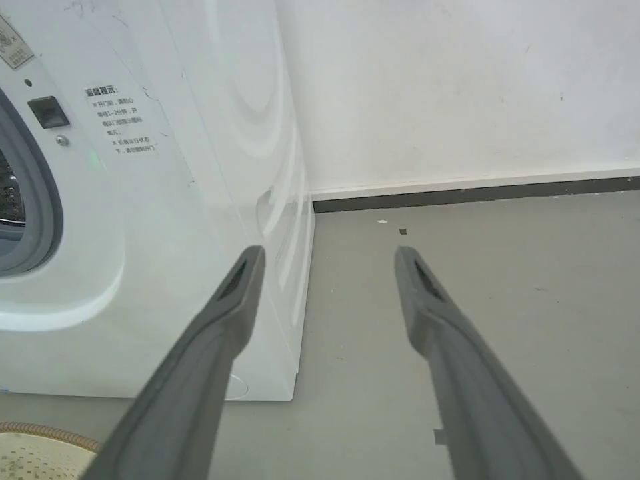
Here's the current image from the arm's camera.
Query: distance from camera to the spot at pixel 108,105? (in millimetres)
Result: 214
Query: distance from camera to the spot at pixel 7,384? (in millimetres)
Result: 560
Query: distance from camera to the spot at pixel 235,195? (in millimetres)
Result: 333
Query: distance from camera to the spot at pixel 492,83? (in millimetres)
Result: 667
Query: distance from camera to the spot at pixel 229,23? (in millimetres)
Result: 344
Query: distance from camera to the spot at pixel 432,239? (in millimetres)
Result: 773
